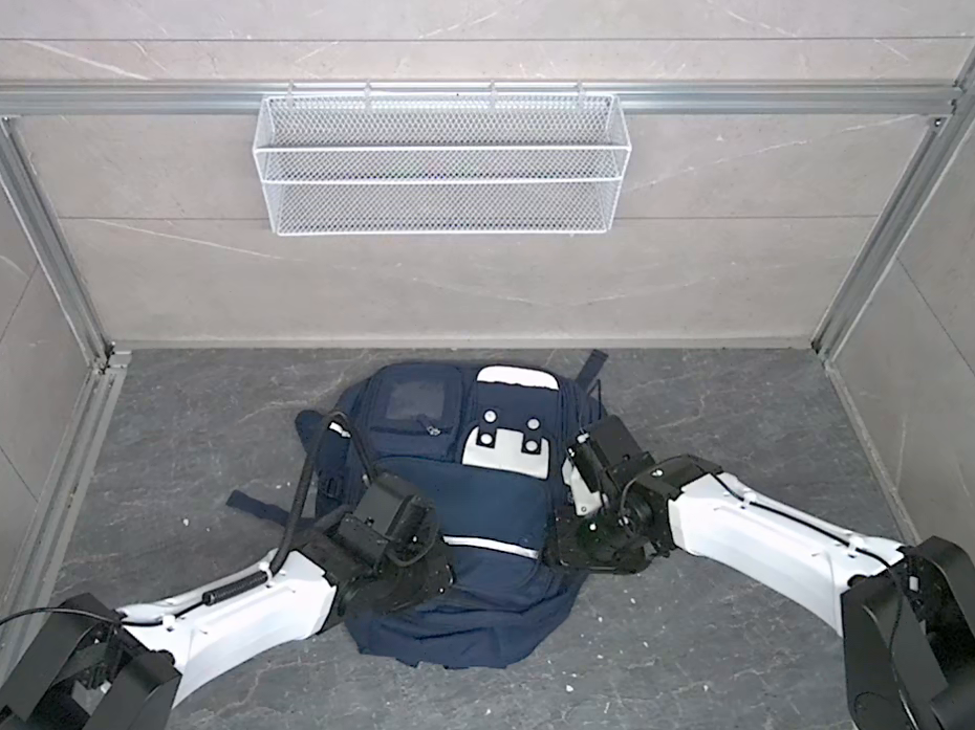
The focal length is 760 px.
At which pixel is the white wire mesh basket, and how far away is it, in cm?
(524, 173), 89.7 cm
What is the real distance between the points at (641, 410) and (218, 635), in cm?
80.2
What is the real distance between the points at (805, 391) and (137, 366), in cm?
105.0
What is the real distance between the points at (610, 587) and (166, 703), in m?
0.65
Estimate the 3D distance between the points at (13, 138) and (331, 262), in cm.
43.9
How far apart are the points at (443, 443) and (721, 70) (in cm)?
57.1
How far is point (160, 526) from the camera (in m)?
1.02
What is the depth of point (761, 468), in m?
1.09
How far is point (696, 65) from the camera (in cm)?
92.1
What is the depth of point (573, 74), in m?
0.93
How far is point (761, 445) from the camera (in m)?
1.11
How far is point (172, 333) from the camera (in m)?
1.26
